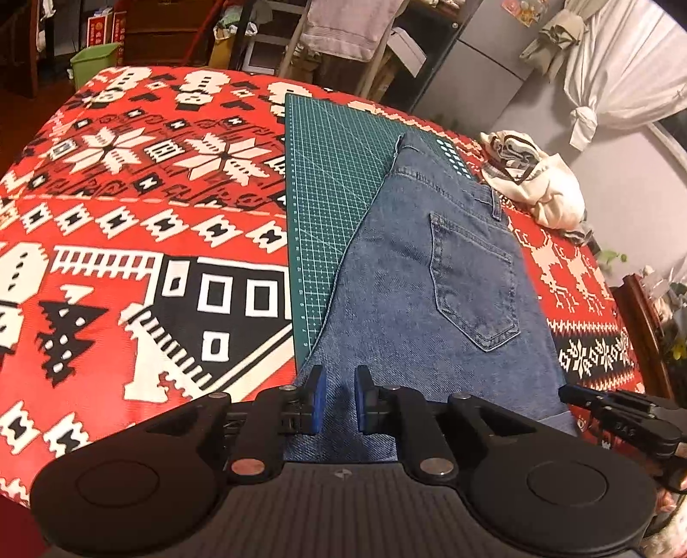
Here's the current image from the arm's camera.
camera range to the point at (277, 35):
1263 millimetres
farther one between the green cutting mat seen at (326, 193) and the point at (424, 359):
The green cutting mat seen at (326, 193)
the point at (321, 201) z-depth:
293 millimetres
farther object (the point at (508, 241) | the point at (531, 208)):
The point at (531, 208)
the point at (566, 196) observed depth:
421 millimetres
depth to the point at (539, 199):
452 millimetres
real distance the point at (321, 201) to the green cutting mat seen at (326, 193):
14 millimetres
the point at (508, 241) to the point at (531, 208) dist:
211 millimetres
